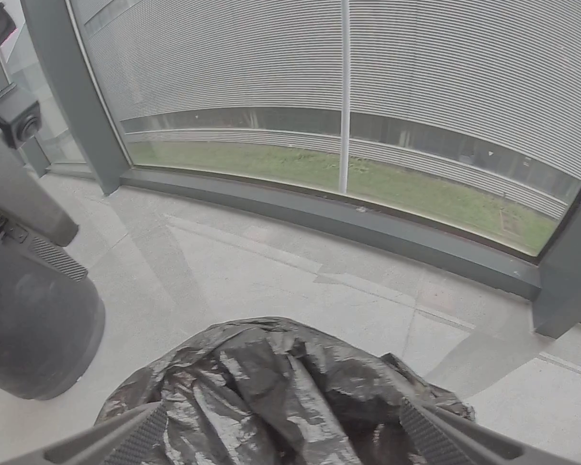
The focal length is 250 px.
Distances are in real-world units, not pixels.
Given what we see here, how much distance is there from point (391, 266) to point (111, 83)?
1.014 m

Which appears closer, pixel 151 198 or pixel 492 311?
pixel 492 311

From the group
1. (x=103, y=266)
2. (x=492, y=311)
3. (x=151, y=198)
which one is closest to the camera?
(x=492, y=311)

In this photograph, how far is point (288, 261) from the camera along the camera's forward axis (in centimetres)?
51.8

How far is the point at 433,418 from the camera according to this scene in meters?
0.063

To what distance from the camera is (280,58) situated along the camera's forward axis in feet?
1.438

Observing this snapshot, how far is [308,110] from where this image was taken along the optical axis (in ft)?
1.592

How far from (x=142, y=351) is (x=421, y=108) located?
0.648 m

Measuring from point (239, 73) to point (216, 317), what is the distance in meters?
0.504

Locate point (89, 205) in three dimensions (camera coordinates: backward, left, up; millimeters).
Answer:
(-850, 817, 145)

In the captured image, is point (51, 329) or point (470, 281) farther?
point (470, 281)

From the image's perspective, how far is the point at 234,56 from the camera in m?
0.473

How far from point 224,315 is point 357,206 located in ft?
1.228

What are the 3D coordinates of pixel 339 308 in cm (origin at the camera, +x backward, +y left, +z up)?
(-42.8, -8.9, -13.3)

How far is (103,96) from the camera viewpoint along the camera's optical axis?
0.723 meters

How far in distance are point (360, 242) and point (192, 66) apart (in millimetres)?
572

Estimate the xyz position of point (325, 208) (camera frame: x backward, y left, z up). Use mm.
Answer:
(-579, -80, 57)

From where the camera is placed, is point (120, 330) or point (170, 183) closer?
point (120, 330)

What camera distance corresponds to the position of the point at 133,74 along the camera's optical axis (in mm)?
615

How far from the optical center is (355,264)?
0.500 m

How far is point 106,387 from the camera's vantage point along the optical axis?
323mm

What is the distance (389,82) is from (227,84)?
1.131 ft

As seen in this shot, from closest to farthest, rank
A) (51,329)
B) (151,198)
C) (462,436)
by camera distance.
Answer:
(462,436) < (51,329) < (151,198)
